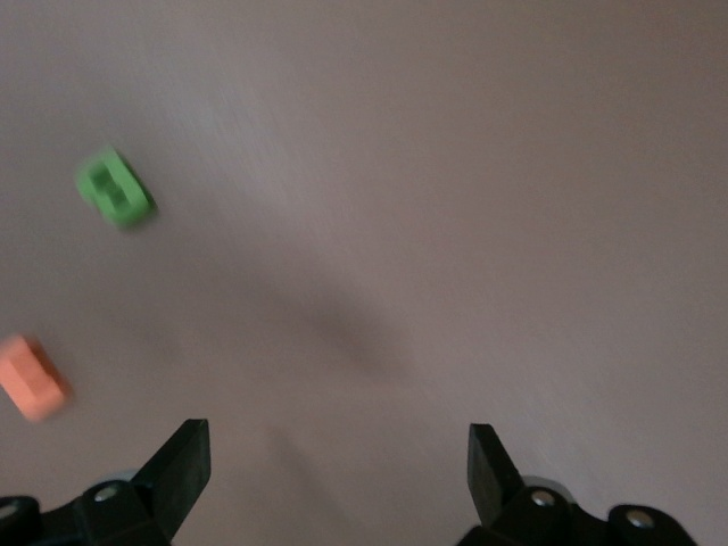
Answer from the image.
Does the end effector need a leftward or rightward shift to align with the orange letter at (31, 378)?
left
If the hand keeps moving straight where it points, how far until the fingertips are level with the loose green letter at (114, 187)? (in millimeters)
about 53 mm
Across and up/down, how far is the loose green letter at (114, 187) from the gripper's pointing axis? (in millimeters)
left 110 mm / up 101 mm
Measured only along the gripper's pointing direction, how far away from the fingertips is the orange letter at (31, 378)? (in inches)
about 1.5 in
